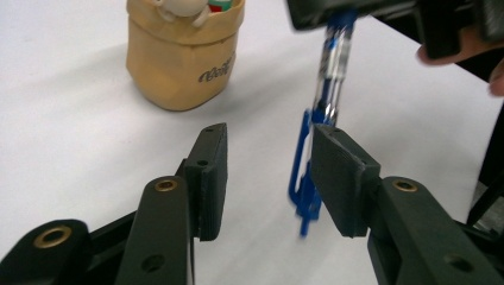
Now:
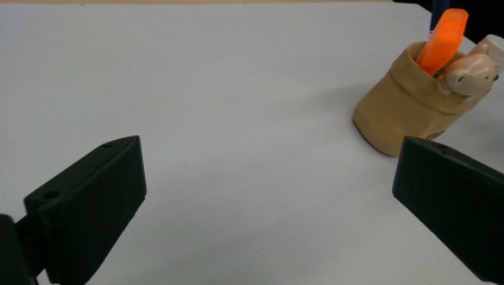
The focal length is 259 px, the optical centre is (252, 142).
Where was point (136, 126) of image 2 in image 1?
out of view
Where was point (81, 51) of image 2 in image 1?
out of view
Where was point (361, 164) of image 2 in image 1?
[139, 130]
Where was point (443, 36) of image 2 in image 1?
out of view
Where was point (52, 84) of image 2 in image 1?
out of view
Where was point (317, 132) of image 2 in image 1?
[80, 106]
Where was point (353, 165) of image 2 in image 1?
[127, 135]
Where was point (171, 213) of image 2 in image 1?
out of view
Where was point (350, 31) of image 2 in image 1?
out of view
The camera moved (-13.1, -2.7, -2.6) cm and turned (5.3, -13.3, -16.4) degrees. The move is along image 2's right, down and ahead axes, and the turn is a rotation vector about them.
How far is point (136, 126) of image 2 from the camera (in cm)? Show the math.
Same point in image 1: out of view, so can't triangulate
Estimated depth ~ 20.0 cm
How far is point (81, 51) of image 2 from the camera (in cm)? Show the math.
Same point in image 1: out of view, so can't triangulate
Estimated depth ~ 23.5 cm
